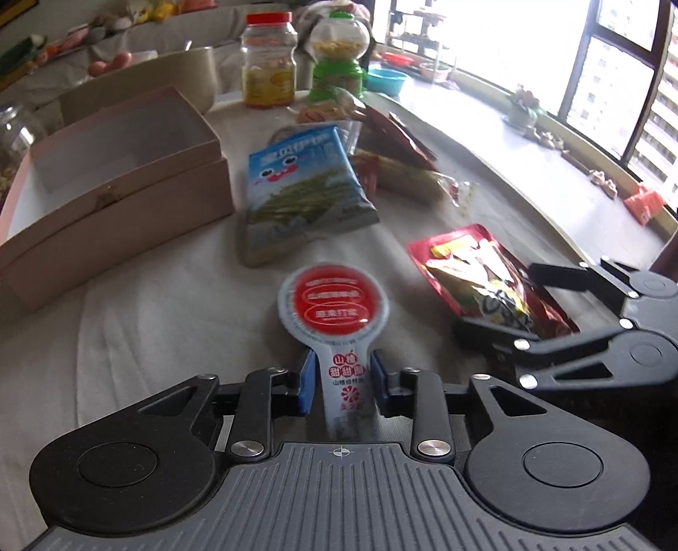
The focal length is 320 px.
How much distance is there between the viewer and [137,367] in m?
0.14

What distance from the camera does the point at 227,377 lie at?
144mm

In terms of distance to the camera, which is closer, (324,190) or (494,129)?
(324,190)

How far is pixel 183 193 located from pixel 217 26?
1956mm

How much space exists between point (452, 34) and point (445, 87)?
0.62m

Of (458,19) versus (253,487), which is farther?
(458,19)

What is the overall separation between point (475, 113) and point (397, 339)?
261.8cm

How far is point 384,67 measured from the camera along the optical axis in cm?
293.7

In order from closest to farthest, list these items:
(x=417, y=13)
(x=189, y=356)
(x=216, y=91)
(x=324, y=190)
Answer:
(x=189, y=356)
(x=324, y=190)
(x=216, y=91)
(x=417, y=13)

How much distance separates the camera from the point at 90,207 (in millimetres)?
147

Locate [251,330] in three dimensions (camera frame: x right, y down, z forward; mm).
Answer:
(-47, 26, 163)

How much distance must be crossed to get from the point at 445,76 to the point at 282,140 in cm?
325.0

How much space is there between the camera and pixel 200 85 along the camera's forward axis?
332 millimetres

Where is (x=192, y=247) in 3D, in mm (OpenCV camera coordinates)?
(-101, -22, 199)

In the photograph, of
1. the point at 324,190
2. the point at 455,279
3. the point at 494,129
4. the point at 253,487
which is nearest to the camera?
the point at 253,487

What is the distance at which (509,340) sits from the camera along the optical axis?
13.8cm

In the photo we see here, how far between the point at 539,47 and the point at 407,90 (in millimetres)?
1311

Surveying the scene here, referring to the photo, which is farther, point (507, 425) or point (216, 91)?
point (216, 91)

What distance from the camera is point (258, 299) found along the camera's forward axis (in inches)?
6.94

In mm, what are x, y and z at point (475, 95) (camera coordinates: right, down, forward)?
(1302, -1778, 2476)

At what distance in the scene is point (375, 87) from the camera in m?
2.10

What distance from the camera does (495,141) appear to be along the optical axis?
1778 mm

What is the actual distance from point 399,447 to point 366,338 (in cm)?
7.9
